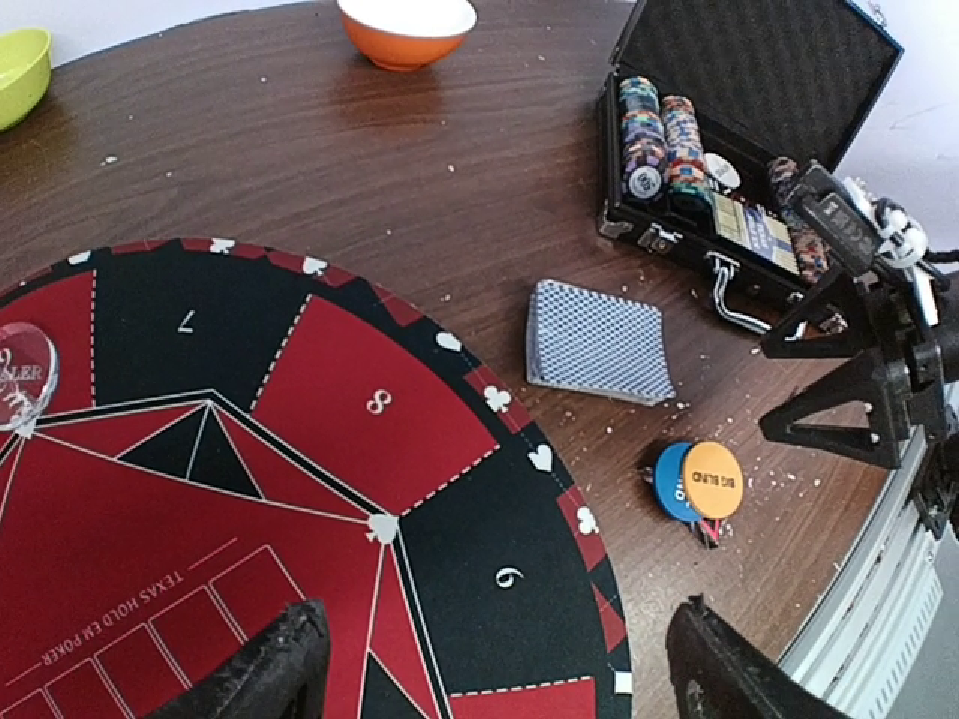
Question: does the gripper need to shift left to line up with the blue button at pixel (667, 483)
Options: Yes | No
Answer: No

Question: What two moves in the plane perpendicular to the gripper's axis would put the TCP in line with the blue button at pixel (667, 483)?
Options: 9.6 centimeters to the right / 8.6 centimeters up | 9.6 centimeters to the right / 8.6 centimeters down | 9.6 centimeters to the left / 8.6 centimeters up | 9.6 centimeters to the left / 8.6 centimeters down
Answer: 9.6 centimeters to the right / 8.6 centimeters down

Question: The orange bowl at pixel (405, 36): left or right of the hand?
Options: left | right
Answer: left

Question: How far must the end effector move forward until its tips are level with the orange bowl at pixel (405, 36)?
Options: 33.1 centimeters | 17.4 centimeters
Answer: 33.1 centimeters

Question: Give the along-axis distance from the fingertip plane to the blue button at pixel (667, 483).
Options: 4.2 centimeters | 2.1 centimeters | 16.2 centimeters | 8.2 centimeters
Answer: 16.2 centimeters

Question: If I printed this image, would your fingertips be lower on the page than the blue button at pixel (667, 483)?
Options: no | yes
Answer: yes

